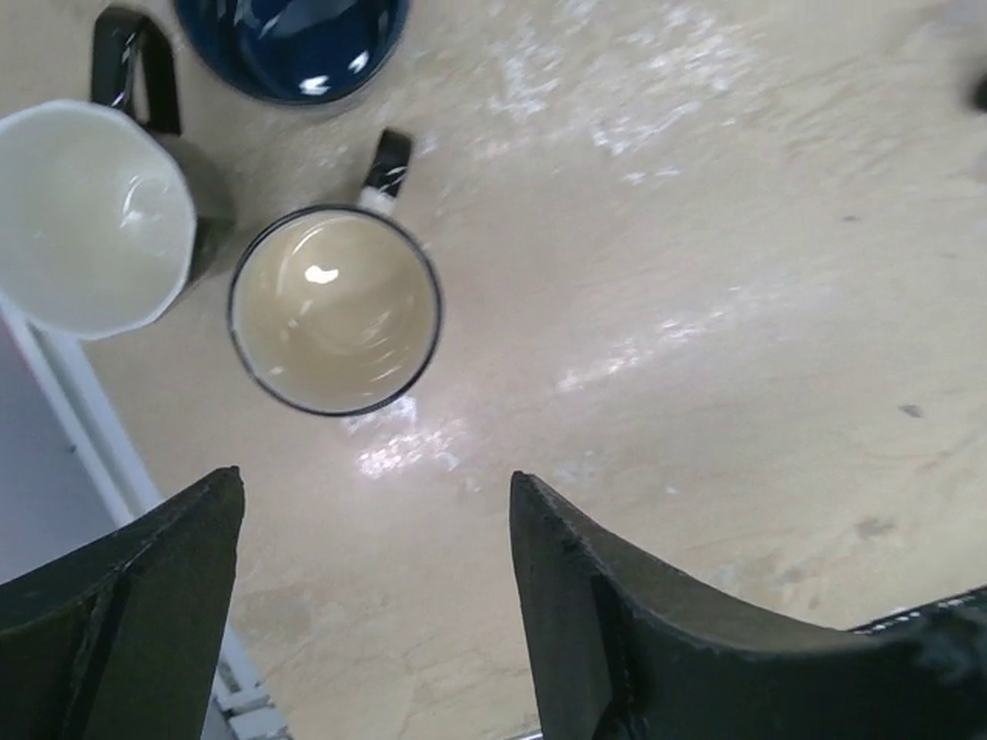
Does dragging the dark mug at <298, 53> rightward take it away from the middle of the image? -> No.
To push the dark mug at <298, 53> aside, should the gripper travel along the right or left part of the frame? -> Left.
